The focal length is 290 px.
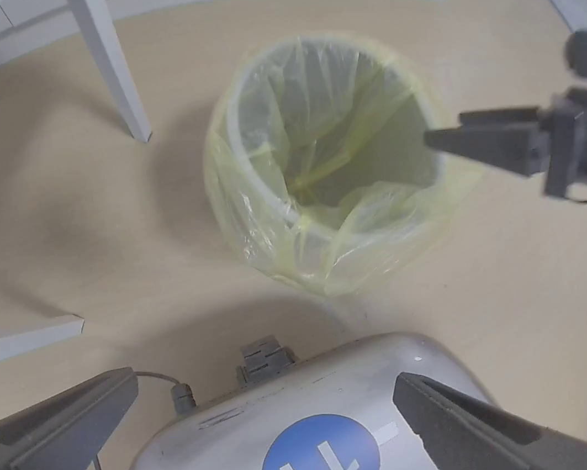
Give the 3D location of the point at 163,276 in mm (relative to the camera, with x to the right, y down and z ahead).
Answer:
(-201, 65, 414)

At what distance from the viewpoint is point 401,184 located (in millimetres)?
298

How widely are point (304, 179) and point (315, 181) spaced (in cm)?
1.5

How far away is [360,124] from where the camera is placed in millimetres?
327

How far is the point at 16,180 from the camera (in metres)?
0.36

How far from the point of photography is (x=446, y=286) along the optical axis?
55.6cm

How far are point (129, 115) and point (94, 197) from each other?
150 millimetres

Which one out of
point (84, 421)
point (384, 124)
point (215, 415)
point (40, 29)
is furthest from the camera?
point (40, 29)

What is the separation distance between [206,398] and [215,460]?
0.820 feet

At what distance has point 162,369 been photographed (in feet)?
1.28

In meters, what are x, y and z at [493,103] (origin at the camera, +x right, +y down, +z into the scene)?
(0.597, -0.385, 0.709)

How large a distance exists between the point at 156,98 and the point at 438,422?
1.877 feet

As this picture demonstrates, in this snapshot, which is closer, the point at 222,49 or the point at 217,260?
the point at 217,260

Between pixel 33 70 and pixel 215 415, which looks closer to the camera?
pixel 215 415

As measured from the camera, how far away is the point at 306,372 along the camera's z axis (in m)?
0.24

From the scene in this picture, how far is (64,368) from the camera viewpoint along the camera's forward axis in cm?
34.5

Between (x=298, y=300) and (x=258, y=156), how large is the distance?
294 millimetres

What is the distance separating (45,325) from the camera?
0.27 m

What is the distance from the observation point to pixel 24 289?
0.34 m

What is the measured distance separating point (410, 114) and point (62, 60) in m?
0.65

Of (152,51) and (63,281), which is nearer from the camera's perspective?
(63,281)

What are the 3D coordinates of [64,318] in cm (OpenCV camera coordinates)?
(-33.0, 12.3, 32.9)

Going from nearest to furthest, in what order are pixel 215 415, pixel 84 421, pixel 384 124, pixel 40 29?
pixel 84 421 < pixel 215 415 < pixel 384 124 < pixel 40 29
